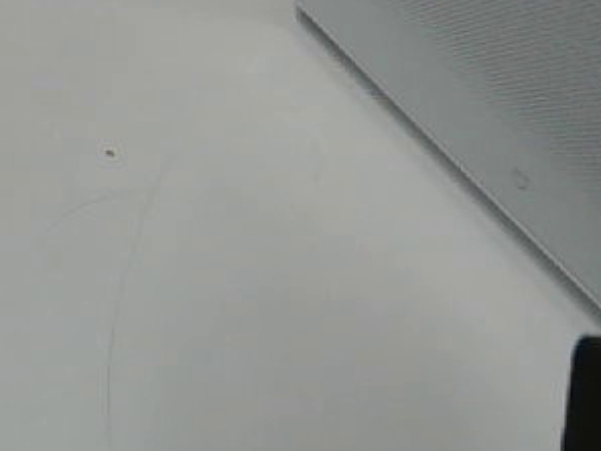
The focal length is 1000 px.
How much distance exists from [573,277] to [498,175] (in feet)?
0.182

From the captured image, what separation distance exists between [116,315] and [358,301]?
0.106 meters

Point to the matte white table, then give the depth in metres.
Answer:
(15, 53), 0.538 metres

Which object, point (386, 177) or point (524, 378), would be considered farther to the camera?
point (386, 177)

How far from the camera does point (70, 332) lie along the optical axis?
1.405ft

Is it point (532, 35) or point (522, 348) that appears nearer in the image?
point (532, 35)

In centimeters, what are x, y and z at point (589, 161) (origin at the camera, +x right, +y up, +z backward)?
(11.2, 2.5, -39.6)

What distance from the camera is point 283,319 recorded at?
43.6 cm

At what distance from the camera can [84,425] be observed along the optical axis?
0.401 m

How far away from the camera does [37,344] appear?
424 millimetres

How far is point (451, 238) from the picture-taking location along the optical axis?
0.465 meters

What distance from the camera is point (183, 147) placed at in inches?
19.62

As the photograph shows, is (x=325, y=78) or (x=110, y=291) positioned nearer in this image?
(x=110, y=291)

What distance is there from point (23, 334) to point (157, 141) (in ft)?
0.406

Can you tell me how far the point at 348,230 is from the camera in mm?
467

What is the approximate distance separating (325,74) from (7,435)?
0.249 m

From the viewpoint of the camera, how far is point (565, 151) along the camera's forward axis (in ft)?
1.333

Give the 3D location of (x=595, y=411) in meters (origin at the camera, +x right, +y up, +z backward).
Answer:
(0.033, -0.021, -0.114)
